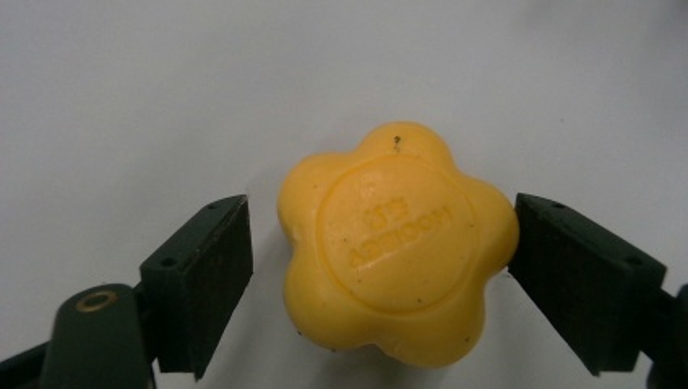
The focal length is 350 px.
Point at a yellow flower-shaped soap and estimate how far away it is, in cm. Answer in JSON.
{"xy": [396, 243], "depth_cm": 8.4}
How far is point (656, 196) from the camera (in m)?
0.12
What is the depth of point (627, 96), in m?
0.13
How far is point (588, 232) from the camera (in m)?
0.07
